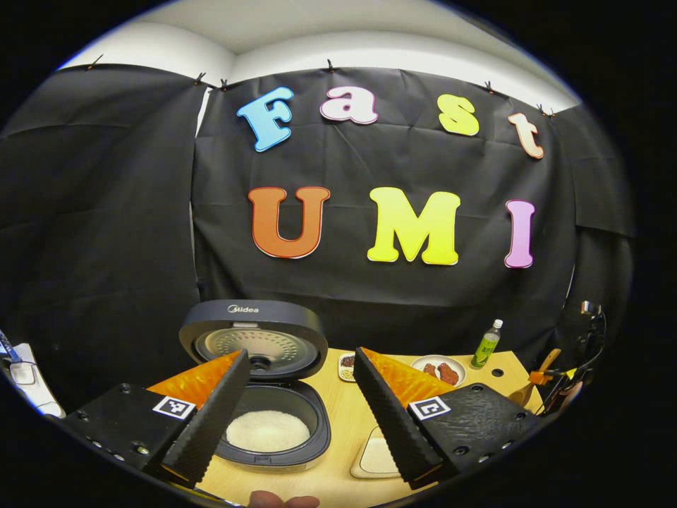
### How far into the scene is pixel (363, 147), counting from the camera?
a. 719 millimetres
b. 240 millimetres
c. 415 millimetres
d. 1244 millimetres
a

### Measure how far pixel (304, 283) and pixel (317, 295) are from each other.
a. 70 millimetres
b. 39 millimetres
a

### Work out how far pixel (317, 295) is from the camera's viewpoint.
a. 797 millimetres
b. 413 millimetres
a

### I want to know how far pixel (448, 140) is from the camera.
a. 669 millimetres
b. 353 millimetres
a

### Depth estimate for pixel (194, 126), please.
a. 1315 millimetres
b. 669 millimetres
b

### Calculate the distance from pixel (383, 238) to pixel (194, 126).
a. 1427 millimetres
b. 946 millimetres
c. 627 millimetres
b

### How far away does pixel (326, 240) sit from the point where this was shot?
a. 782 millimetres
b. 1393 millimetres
a

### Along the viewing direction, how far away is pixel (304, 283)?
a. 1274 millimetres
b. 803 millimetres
b

